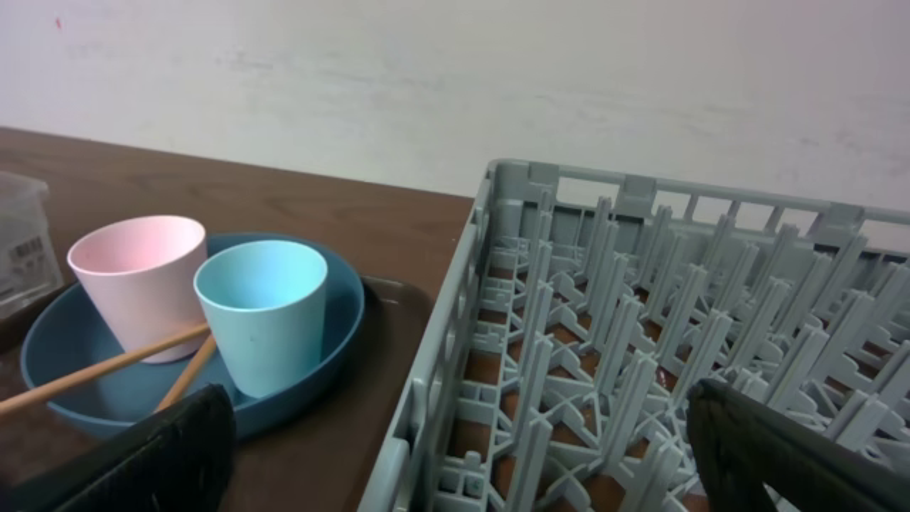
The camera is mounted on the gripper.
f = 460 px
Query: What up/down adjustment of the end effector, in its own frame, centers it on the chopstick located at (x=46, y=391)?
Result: 3.5 inches down
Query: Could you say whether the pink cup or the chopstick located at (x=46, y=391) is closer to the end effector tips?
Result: The chopstick
